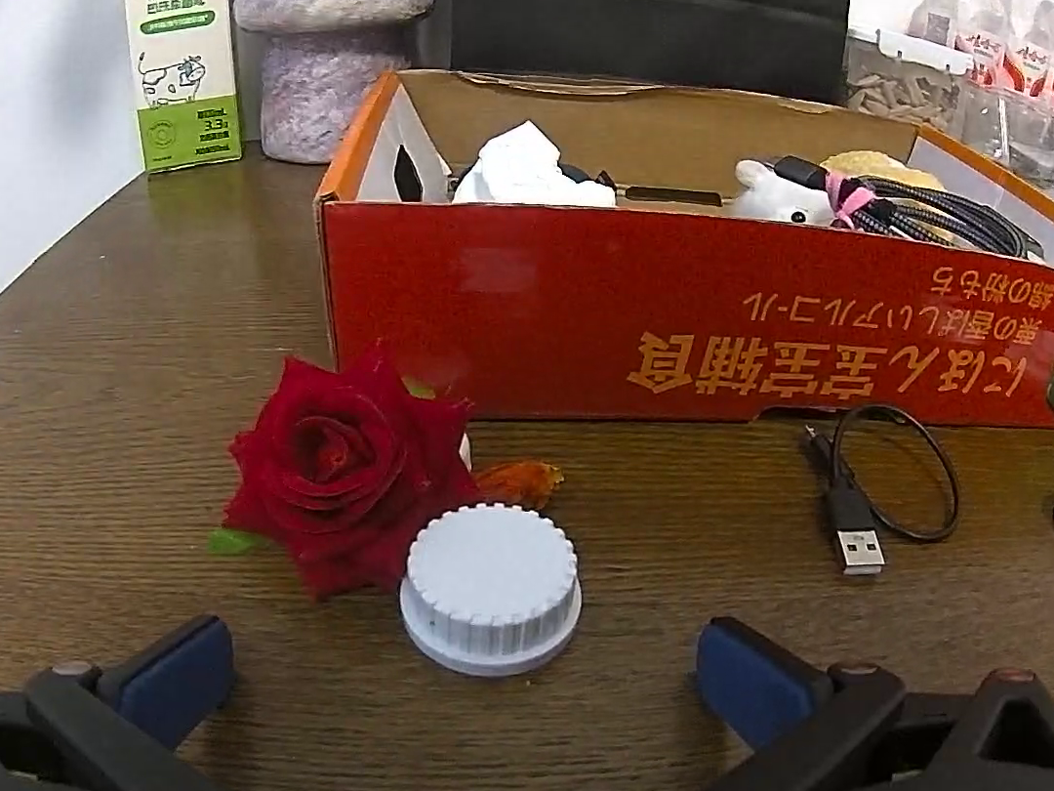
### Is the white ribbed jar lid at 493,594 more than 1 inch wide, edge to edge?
Yep.

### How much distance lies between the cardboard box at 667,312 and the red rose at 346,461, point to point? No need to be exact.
4 inches.

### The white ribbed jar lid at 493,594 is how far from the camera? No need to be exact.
6 inches.

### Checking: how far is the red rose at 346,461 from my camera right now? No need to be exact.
6 inches.

